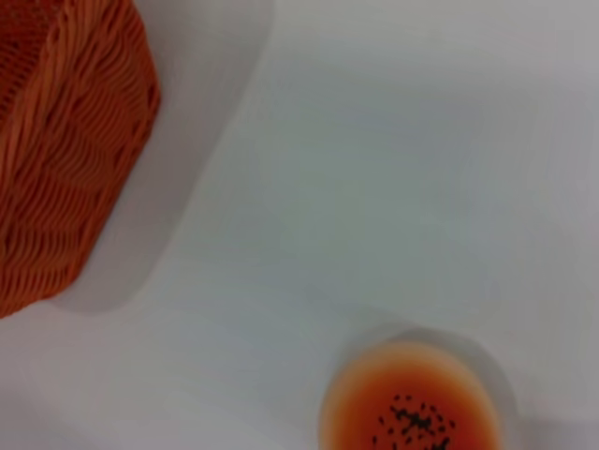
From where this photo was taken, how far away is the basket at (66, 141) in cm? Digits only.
23.1

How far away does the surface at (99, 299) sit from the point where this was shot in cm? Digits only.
29.9

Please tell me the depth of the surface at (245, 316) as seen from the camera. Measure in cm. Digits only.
27.6

